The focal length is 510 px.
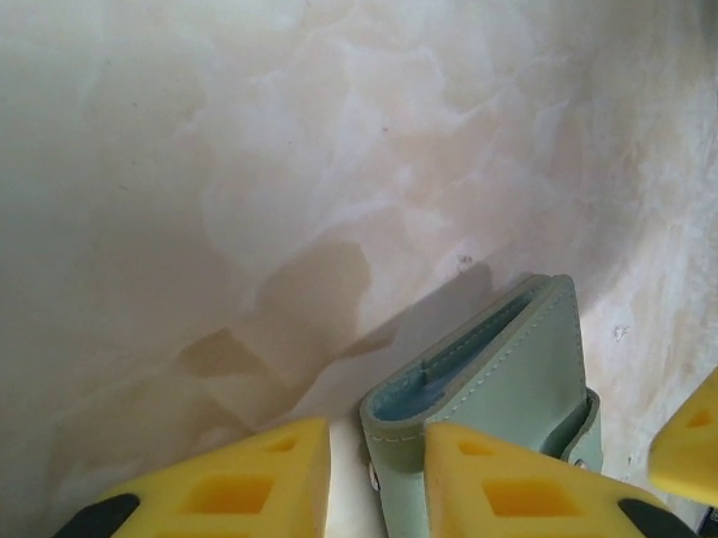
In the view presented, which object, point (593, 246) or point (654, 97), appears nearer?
point (593, 246)

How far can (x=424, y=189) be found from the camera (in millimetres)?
110

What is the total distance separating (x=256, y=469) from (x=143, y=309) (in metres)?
0.027

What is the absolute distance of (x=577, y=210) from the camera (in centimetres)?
16.3

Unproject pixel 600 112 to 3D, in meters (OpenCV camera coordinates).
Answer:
(0.080, -0.052, 0.165)

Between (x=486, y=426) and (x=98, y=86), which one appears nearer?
(x=98, y=86)

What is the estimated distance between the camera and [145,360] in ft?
0.243

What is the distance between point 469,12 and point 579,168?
2.75 inches

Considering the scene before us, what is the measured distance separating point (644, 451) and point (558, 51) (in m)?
0.202

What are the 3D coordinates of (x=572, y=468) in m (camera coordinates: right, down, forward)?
(0.030, 0.028, 0.072)

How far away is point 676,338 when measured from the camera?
262mm

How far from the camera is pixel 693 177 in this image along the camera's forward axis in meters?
0.247

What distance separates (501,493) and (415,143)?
6.8 centimetres

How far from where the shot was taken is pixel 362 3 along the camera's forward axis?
0.302 ft

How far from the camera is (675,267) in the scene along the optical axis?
0.245 metres

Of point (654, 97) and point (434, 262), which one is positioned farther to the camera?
point (654, 97)

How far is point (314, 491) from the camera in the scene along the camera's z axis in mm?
78
